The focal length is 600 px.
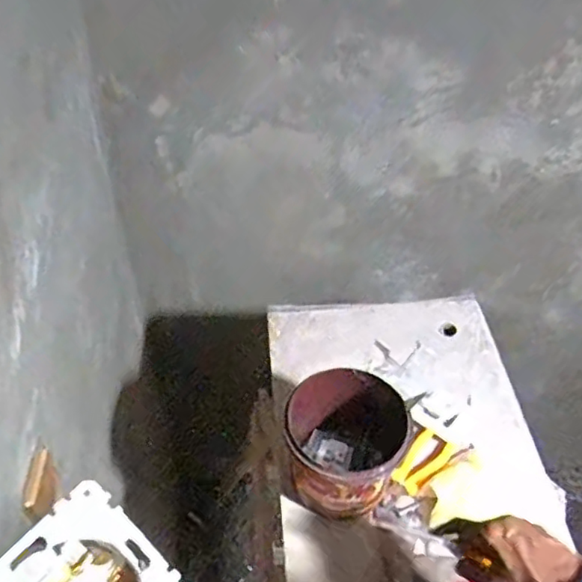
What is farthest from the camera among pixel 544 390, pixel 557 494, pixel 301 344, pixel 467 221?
pixel 544 390

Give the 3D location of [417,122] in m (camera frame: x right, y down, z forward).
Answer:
(0.263, -0.352, 1.245)

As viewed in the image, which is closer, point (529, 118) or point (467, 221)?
point (529, 118)

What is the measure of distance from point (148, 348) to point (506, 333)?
1.17 meters

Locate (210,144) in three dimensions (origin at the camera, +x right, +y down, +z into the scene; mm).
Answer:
(-167, -304, 1238)

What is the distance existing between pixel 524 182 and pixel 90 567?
1.36m

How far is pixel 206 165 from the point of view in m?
1.28

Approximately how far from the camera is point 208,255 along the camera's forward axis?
145.2 cm

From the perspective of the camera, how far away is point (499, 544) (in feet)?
2.02

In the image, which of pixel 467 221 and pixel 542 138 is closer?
pixel 542 138

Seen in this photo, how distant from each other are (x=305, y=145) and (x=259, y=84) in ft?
0.56

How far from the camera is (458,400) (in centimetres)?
98.1

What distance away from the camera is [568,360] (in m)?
2.05

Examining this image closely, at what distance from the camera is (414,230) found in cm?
147.2

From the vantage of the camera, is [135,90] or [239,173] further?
[239,173]

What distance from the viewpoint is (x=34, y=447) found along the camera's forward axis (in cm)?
77.6

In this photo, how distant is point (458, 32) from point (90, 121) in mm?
684

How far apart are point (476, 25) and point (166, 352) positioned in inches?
40.70

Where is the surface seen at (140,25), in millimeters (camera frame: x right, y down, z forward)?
(-264, -465, 1045)

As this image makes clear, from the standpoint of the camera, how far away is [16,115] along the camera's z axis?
724 mm

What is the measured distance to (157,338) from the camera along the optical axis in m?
1.52

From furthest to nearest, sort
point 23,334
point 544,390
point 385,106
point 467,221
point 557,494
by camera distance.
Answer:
point 544,390
point 467,221
point 385,106
point 557,494
point 23,334

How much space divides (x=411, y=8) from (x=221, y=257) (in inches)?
27.75
